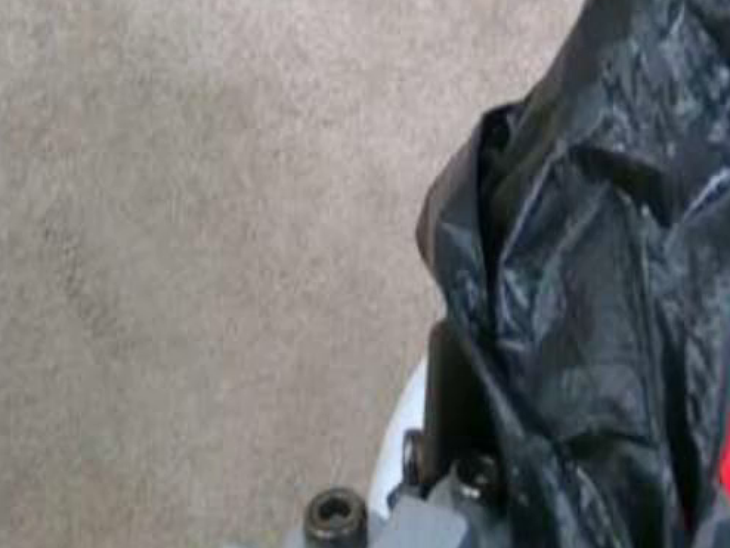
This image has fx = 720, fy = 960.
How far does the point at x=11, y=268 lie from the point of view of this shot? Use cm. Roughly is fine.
Around 48 centimetres.

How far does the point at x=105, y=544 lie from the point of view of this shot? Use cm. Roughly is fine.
Around 45 centimetres.

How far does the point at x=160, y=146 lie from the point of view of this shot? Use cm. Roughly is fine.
Around 53 centimetres.

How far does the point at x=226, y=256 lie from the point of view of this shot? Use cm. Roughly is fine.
Around 52 centimetres.

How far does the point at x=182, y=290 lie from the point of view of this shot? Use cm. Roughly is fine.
Around 50 centimetres.

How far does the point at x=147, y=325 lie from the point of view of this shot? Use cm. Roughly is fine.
Around 49 centimetres.

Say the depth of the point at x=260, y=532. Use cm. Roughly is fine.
Around 47 centimetres.

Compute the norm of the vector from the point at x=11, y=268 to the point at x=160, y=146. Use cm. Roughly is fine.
Around 11 centimetres.

